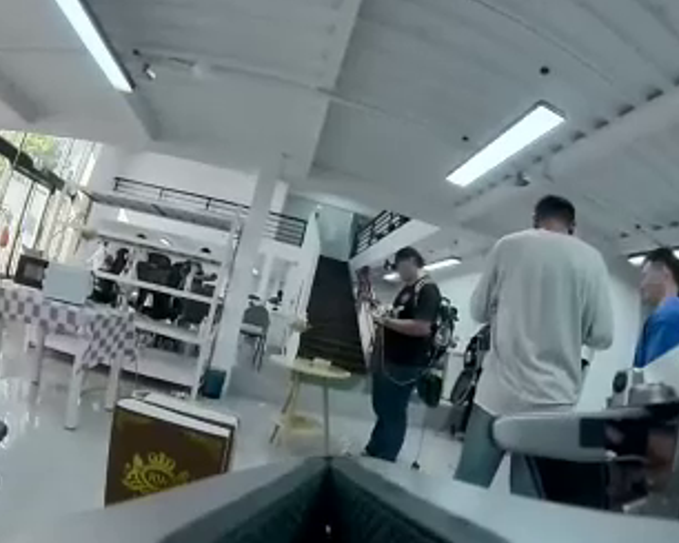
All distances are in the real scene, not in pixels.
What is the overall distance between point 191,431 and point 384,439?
219.6cm

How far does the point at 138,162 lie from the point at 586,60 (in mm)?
6034

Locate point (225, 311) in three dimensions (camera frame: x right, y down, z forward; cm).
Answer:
(-126.0, 43.4, 354.3)

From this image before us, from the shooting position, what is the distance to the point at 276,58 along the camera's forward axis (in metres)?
2.319

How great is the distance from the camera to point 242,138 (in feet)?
11.776

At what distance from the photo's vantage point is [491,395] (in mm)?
1148

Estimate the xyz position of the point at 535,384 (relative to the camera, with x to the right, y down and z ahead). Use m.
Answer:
(0.713, 0.399, 1.075)

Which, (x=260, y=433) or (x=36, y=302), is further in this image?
(x=260, y=433)

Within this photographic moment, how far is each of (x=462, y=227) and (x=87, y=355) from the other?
4.298 m

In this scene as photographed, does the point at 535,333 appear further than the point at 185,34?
No

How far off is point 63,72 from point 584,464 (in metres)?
4.276

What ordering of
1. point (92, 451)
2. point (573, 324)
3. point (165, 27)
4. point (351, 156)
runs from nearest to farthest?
point (573, 324) → point (92, 451) → point (165, 27) → point (351, 156)

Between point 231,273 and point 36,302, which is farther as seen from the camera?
point 231,273

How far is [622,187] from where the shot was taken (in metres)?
2.750

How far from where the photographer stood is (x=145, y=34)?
2093mm

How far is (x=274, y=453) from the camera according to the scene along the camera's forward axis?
7.369 ft

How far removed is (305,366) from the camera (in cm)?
224.2

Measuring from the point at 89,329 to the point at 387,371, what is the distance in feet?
6.338

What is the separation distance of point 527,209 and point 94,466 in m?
4.686

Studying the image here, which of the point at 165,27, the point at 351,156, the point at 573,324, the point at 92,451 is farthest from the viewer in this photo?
the point at 351,156

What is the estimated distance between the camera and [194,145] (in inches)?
146.75

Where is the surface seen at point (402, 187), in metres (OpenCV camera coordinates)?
(0.786, -1.054, 4.101)

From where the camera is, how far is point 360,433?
10.347 ft
